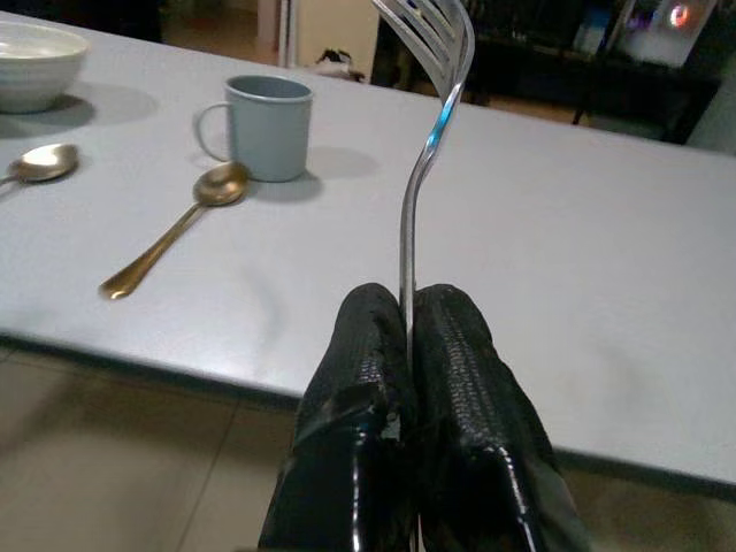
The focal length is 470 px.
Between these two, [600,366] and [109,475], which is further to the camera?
[109,475]

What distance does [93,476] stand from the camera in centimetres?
83.4

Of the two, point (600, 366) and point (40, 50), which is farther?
point (40, 50)

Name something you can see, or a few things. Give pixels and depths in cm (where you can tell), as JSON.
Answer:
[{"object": "grey mug", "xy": [268, 127], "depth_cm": 39.7}, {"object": "fork", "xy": [429, 138]}]

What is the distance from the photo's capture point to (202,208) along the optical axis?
1.228 feet

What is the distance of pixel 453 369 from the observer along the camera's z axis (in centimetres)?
6.7

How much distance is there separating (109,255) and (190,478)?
0.68 meters

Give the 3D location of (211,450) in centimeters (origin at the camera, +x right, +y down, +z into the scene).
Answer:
(-29.9, 34.5, 90.2)

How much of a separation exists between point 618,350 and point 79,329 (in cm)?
32.8

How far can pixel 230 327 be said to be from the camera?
0.889ft

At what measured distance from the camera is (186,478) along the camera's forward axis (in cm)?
85.1

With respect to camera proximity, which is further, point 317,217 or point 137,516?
point 137,516

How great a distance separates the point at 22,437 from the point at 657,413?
1038mm

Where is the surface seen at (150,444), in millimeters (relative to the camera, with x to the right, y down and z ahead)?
(-412, 331, 894)

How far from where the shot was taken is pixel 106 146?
17.33 inches

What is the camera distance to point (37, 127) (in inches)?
17.91

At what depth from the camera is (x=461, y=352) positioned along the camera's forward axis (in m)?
0.07

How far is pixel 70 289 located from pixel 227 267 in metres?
0.09
